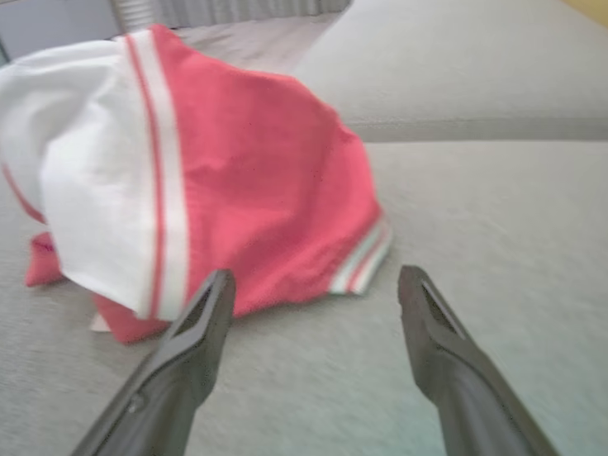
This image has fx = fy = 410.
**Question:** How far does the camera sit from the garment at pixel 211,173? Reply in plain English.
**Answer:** The image puts the garment at pixel 211,173 at a depth of 18.2 centimeters.

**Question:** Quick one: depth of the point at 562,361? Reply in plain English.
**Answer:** Looking through the camera, the point at 562,361 is about 14.6 centimeters away.

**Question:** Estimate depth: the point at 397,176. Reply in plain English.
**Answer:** The point at 397,176 appears at a camera distance of 27.7 centimeters.

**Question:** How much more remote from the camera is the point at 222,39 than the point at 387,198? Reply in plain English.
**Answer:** From the camera, the point at 222,39 is more distant than the point at 387,198 by 275.3 centimeters.

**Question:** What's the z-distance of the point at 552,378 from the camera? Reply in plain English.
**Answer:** The point at 552,378 is at a depth of 14.0 centimeters.

